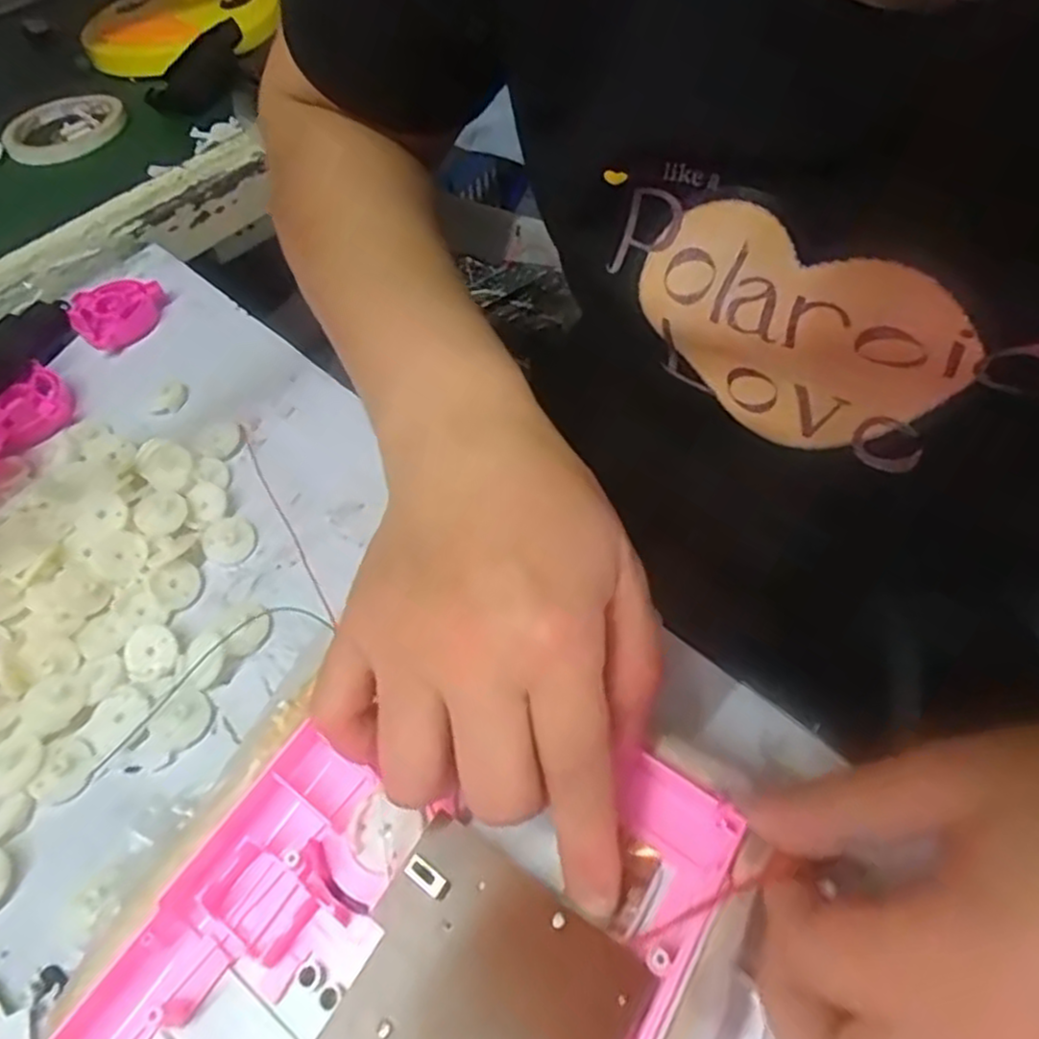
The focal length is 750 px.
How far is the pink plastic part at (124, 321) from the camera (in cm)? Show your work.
Opposite edges: (67, 309), (165, 308)
True size ≈ 6.1 cm
Size in pixels = √((165 − 67)² + (309 − 308)²) = 98 px
Depth = focal length × true size / size in pixels = 750 × 6.1 / 98 = 46.7 cm
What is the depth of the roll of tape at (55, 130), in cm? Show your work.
Opposite edges: (3, 150), (125, 110)
True size ≈ 11.0 cm
Size in pixels = √((125 − 3)² + (150 − 110)²) = 128 px
Depth = focal length × true size / size in pixels = 750 × 11.0 / 128 = 64.5 cm
